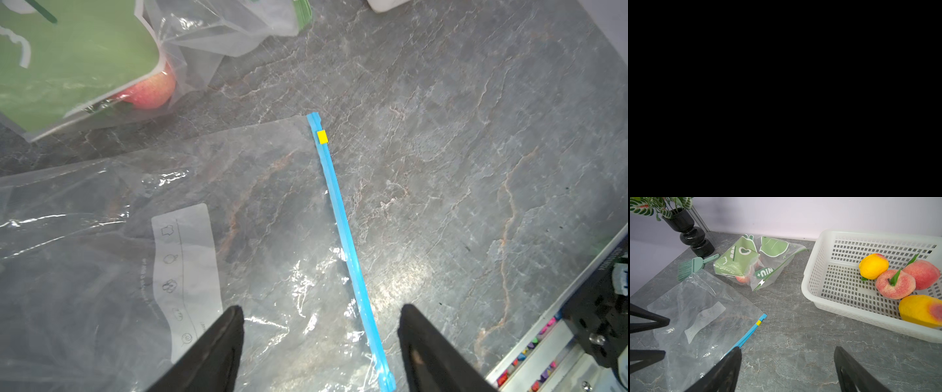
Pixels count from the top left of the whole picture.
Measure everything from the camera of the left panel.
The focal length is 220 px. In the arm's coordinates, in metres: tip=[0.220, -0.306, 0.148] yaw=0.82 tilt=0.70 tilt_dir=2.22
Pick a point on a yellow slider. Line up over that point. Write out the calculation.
Yellow slider: pixel (322, 137)
Where the gripper would land: (298, 275)
Gap right in the picture ≈ 0.024 m
Gap up in the picture ≈ 0.139 m
Picture right, in the arm's axes = (cos(yaw), sin(yaw)) = (cos(0.82), sin(0.82)) = (0.682, 0.731)
Picture up, in the arm's axes = (-sin(yaw), cos(yaw)) = (-0.731, 0.682)
Move = gap right × picture right + gap up × picture up = 0.024 × (0.682, 0.731) + 0.139 × (-0.731, 0.682) = (-0.085, 0.112) m
New position = tip + move = (0.220, -0.306) + (-0.085, 0.112) = (0.135, -0.194) m
Distance to move = √((-0.085)² + 0.112²) = 0.141 m
Lined up before the move (within 0.02 m)? 0.141 ≥ 0.02, so no
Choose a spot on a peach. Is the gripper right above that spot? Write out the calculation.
Peach: pixel (153, 89)
Where the gripper would land: (298, 275)
Gap right in the picture ≈ -0.135 m
Gap up in the picture ≈ 0.155 m
Picture right, in the arm's axes = (cos(yaw), sin(yaw)) = (cos(0.82), sin(0.82)) = (0.682, 0.731)
Picture up, in the arm's axes = (-sin(yaw), cos(yaw)) = (-0.731, 0.682)
Move = gap right × picture right + gap up × picture up = -0.135 × (0.682, 0.731) + 0.155 × (-0.731, 0.682) = (-0.205, 0.007) m
New position = tip + move = (0.220, -0.306) + (-0.205, 0.007) = (0.015, -0.299) m
Distance to move = √((-0.205)² + 0.007²) = 0.205 m
Lined up (within 0.02 m)? 0.205 ≥ 0.02, so no
